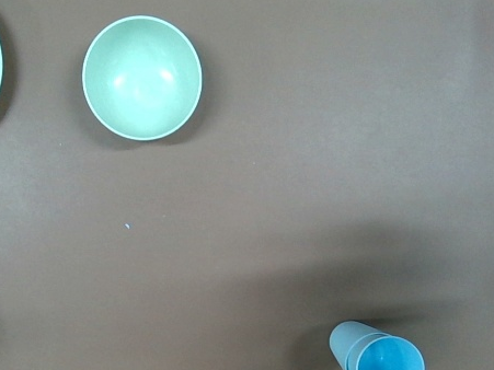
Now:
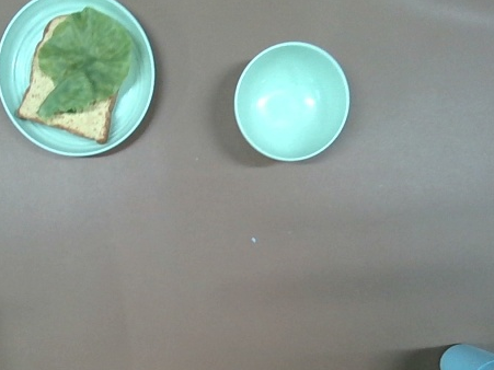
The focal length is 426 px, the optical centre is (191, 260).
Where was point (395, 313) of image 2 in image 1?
[280, 293]
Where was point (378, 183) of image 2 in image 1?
[250, 160]
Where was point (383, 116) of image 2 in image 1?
[249, 91]
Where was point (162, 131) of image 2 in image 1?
[21, 117]
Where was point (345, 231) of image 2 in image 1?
[221, 211]
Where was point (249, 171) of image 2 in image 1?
[116, 154]
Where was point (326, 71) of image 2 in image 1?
[178, 45]
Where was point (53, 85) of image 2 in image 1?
out of view
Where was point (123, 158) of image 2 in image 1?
out of view
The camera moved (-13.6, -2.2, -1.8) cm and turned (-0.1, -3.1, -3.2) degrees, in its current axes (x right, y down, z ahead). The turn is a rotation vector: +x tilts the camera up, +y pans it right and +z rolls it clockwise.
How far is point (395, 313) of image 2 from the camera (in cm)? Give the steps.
Same point in image 1: (280, 293)
Lens distortion: small
Corrected for the turn = (280, 293) rotated by (0.1, 3.1, 3.2) degrees = (302, 298)
Parallax in x = 302 - 395 = -93 px
Pixels from centre = 302 - 191 = 111 px
Depth = (focal length * move right - pixels from centre * move ahead) / parallax = (426 * (-13.6) - 111 * (-1.8)) / (-93) = (-5793.6 - (-199.8)) / (-93) = -5593.8 / (-93) = 60.1 cm
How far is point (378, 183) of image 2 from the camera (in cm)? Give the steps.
Same point in image 1: (250, 160)
Lens distortion: small
Corrected for the turn = (250, 160) rotated by (0.1, 3.1, 3.2) degrees = (279, 162)
Parallax in x = 279 - 378 = -99 px
Pixels from centre = 279 - 191 = 88 px
Depth = (focal length * move right - pixels from centre * move ahead) / parallax = (426 * (-13.6) - 88 * (-1.8)) / (-99) = (-5793.6 - (-158.4)) / (-99) = -5635.2 / (-99) = 56.9 cm
